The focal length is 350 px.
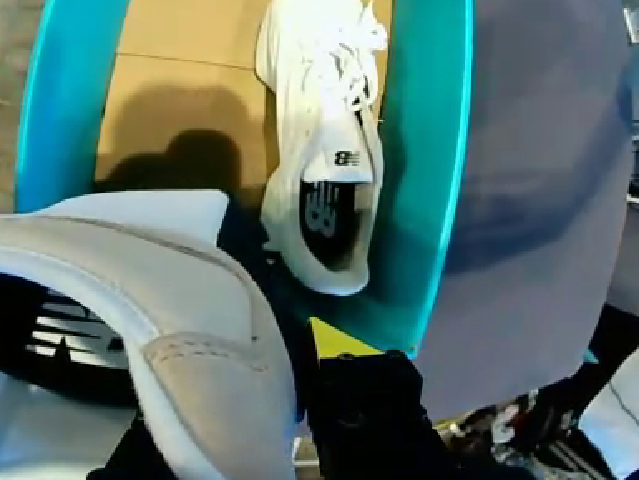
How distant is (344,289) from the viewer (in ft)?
0.812

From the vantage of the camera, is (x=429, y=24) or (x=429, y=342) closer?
(x=429, y=24)

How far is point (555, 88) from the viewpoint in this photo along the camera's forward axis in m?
0.419

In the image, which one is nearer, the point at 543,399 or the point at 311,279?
the point at 311,279

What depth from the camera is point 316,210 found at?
309 millimetres

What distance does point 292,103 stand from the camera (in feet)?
0.784

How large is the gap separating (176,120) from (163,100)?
0.078 ft

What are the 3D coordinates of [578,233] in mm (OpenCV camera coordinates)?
(465, 9, 505)

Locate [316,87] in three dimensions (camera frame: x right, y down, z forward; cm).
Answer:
(-0.1, -10.7, 23.1)

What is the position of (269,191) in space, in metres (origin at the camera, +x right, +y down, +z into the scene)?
(-0.045, -0.043, 0.312)

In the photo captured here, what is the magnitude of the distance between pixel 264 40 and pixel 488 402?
0.662 metres

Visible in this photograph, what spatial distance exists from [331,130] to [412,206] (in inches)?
3.81

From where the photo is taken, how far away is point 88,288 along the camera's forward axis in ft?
0.220

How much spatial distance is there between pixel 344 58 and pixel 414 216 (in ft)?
0.451

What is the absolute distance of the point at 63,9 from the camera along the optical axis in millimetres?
145

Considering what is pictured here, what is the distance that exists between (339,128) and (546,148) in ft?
1.272

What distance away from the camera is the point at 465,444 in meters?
1.671

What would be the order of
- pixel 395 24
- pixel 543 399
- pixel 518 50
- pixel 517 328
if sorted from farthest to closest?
pixel 543 399 → pixel 517 328 → pixel 518 50 → pixel 395 24

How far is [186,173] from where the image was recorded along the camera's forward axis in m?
0.312

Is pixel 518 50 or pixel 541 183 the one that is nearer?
pixel 518 50

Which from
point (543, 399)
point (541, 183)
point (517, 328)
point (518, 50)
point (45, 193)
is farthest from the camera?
point (543, 399)

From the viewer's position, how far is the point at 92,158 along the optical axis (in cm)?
27.3

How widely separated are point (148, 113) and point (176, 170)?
62mm
